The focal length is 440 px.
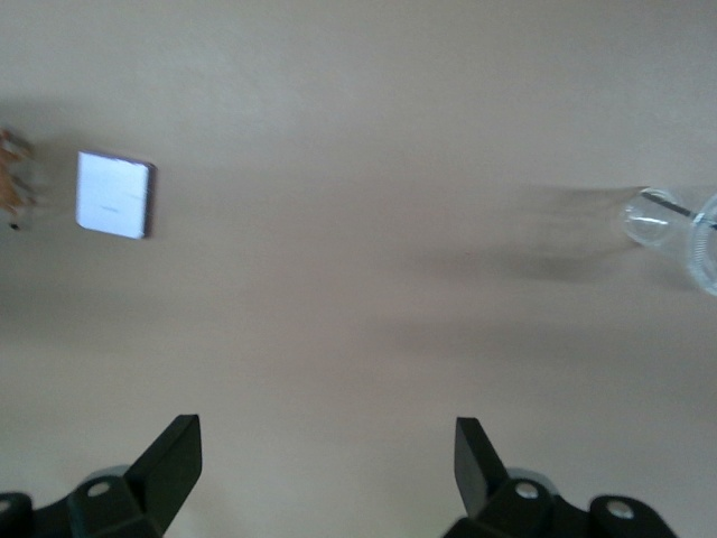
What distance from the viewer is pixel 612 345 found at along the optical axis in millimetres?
507

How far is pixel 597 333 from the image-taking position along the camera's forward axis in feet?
1.655

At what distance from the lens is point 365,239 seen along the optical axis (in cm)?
49.3

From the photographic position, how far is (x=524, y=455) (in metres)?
0.551

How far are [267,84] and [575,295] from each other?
0.414 metres

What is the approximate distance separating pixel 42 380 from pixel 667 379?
0.790 meters

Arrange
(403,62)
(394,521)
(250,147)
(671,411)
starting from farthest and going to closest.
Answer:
1. (394,521)
2. (671,411)
3. (250,147)
4. (403,62)

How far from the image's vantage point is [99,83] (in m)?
0.468

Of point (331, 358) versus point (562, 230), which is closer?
point (562, 230)

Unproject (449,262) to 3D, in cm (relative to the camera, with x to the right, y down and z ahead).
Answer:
(10.1, -0.9, 49.4)

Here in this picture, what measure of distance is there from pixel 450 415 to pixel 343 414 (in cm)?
13.6

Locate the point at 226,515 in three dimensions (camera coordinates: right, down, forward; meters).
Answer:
(-0.189, 0.344, 0.605)

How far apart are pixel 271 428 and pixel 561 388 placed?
369 millimetres

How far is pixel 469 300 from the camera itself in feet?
1.654

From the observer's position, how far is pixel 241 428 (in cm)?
56.7

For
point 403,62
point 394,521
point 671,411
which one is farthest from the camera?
point 394,521

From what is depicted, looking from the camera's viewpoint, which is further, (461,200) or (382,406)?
(382,406)

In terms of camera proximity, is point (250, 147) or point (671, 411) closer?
point (250, 147)

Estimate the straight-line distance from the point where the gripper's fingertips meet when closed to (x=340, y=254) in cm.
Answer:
34.5

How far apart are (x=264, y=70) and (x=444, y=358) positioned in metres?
0.382

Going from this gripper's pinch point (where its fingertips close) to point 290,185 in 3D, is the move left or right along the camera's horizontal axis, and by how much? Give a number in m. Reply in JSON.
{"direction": "left", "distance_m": 0.068}

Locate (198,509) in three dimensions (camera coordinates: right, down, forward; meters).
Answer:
(-0.229, 0.337, 0.606)

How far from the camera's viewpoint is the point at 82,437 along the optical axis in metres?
0.587

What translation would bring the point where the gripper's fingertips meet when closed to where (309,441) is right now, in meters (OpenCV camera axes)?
(-0.057, 0.163, 0.402)

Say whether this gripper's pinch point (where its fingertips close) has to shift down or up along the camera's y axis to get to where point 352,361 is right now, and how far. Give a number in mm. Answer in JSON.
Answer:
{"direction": "down", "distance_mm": 52}

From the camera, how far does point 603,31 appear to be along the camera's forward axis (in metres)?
0.425

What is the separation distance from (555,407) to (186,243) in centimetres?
48.8
